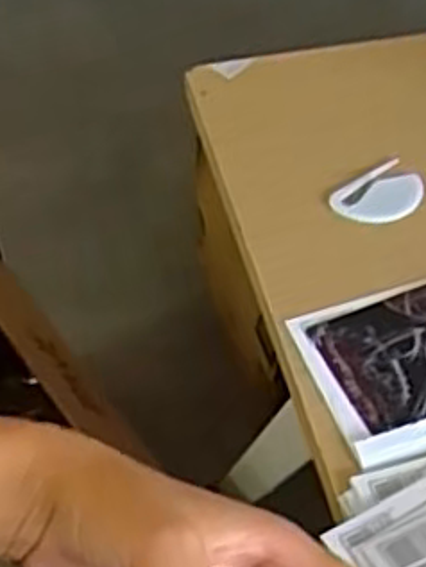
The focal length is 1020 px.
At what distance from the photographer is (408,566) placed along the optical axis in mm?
552

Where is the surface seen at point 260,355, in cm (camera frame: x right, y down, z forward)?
(6.6, 9.9, 140.2)

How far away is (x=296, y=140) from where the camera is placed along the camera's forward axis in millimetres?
785

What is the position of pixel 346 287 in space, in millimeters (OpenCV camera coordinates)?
(92, 3, 700)

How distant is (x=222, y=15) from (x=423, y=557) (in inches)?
69.98

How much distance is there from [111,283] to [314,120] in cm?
103.5

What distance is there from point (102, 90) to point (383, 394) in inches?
63.67

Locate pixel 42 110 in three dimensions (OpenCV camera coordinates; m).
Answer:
(-0.348, -0.350, 2.155)

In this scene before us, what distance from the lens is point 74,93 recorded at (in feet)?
7.093

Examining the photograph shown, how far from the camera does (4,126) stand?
7.049 feet

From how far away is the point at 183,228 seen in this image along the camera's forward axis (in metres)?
1.957

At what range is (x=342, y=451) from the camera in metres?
0.614

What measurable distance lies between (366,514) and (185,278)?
1.105m

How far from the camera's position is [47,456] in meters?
0.324

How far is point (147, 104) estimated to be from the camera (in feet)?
7.081

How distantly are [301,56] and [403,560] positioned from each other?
0.445 metres

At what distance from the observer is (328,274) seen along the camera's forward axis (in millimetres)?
708
